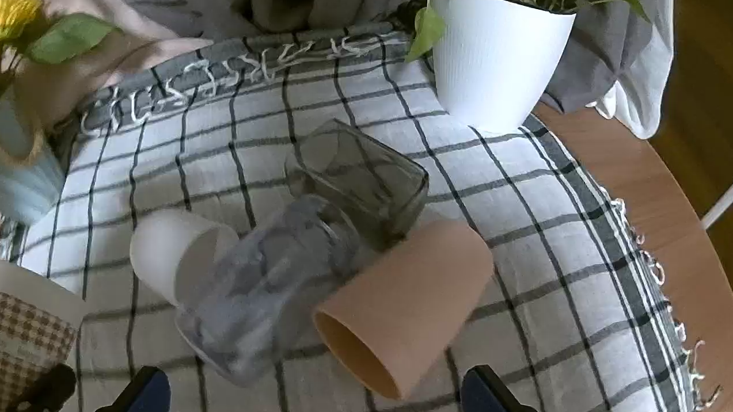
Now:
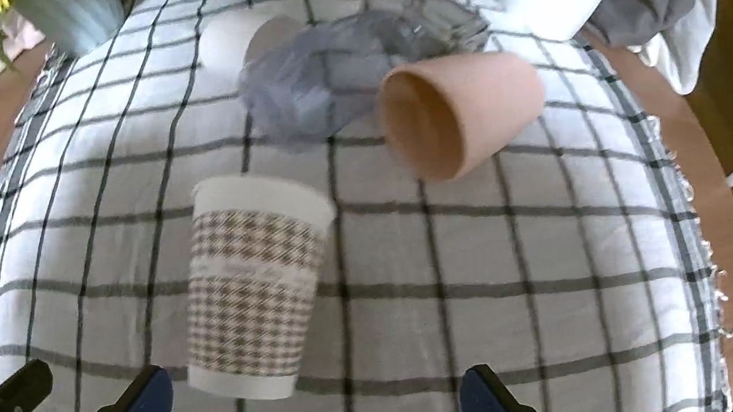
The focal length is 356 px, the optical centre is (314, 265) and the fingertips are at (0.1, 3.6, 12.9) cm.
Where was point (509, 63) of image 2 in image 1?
[449, 249]
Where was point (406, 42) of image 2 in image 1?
[336, 246]
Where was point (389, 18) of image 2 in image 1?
[316, 210]
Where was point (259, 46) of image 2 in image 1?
[187, 278]
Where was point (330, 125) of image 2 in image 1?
[274, 356]
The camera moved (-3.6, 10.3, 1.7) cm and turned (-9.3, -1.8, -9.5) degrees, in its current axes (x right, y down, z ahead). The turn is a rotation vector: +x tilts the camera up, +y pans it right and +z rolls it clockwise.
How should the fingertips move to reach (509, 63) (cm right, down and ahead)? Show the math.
In image 1: (449, 249)
Lens distortion: too large to triangulate
Depth ≈ 17.6 cm
Right of the camera ≈ 12.6 cm
Down from the camera ≈ -13.1 cm
From the fingertips = (right, down, depth) - fingertips = (12.6, -13.1, 17.6) - (0.1, 3.6, 12.9) = (12.5, -16.7, 4.7) cm
Between the fingers? no
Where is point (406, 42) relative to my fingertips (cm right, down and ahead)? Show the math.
In image 1: (336, 246)
Lens distortion: too large to triangulate
Depth ≈ 19.5 cm
Right of the camera ≈ 6.0 cm
Down from the camera ≈ -14.7 cm
From the fingertips = (right, down, depth) - fingertips = (6.0, -14.7, 19.5) - (0.1, 3.6, 12.9) = (5.9, -18.3, 6.6) cm
Between the fingers? no
